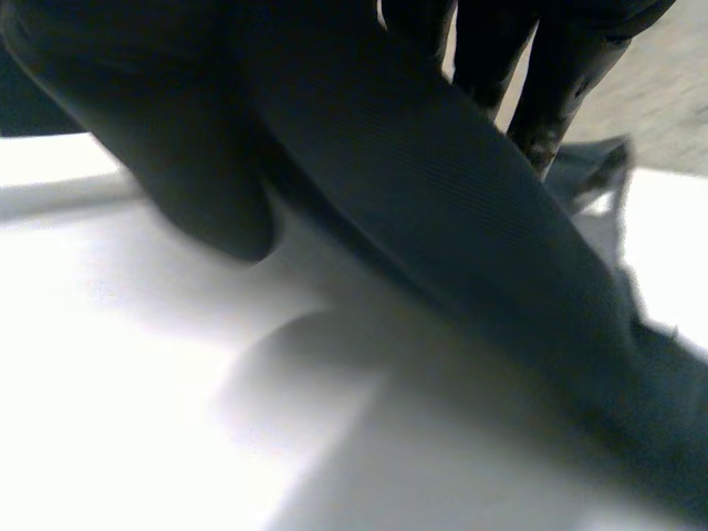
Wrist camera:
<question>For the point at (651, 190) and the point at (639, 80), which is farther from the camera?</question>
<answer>The point at (639, 80)</answer>
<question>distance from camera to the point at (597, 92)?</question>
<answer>56.7 centimetres</answer>
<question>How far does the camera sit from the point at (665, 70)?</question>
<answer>52.4 centimetres</answer>
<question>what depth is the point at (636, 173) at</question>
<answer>53.2 centimetres</answer>
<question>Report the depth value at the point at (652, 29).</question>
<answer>51.9 centimetres</answer>
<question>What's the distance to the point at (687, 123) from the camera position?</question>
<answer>52.9 centimetres</answer>
